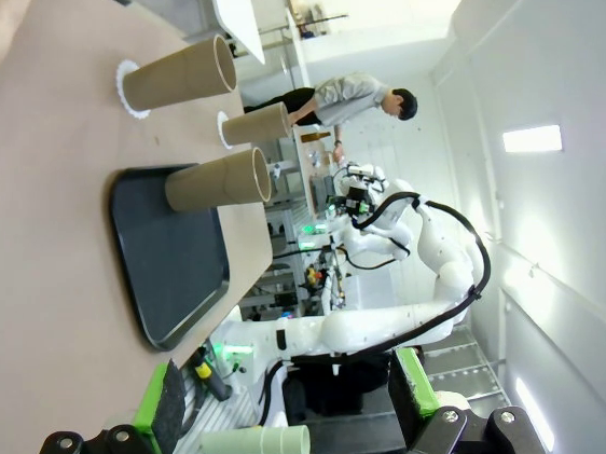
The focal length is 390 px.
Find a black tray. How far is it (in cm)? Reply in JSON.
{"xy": [171, 252], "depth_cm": 61.5}
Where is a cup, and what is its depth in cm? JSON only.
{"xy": [201, 71], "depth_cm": 50.2}
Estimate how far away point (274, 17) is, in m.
3.767
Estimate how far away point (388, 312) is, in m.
0.972
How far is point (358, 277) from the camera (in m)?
2.626
